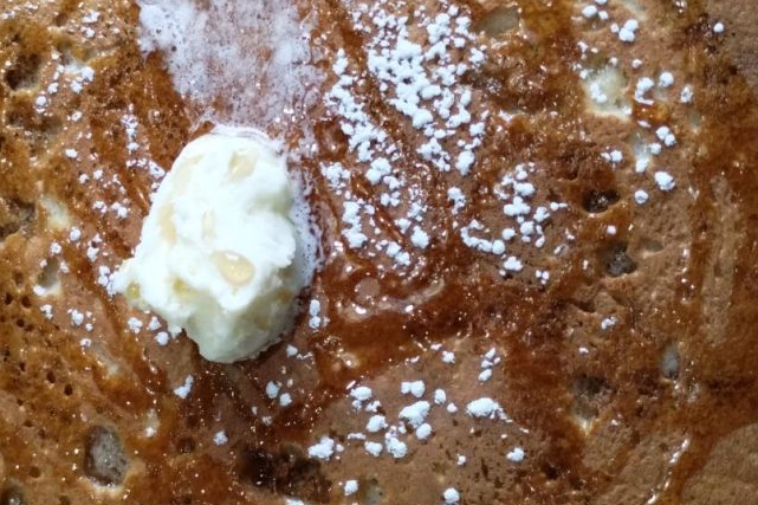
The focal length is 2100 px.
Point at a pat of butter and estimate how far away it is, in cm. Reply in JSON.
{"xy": [220, 245], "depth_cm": 33.8}
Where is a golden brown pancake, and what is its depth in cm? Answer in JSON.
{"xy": [477, 244], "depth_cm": 34.3}
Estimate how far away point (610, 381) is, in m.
0.342
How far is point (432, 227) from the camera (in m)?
0.345
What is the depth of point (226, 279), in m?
0.336
